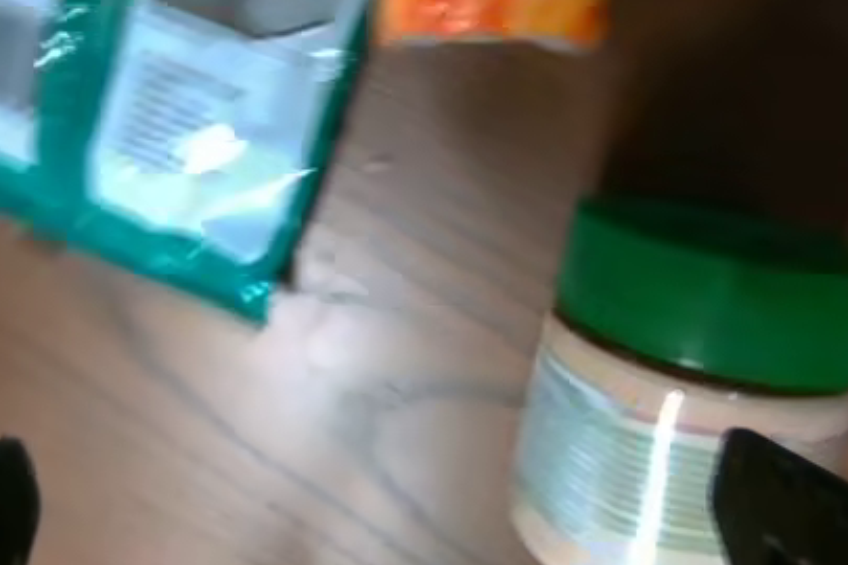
Could the gripper sweep through the whole left half of the photo and hit the green packet at (128,82)?
Answer: yes
Which direction, right or left, should a viewer glance to move from the green packet at (128,82) over to the jar at (700,404) in this picture?
Answer: right
The jar at (700,404) should sit in the middle of the final image. Trimming is not allowed, only adding canvas: which side, right or left?
Answer: right
